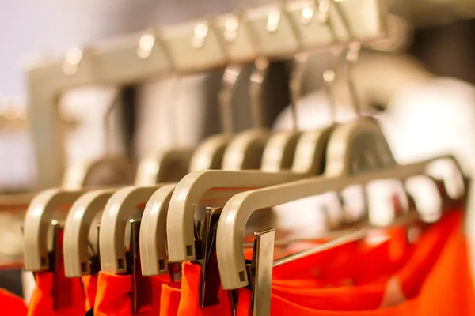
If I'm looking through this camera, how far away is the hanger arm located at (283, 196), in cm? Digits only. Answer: 72.8
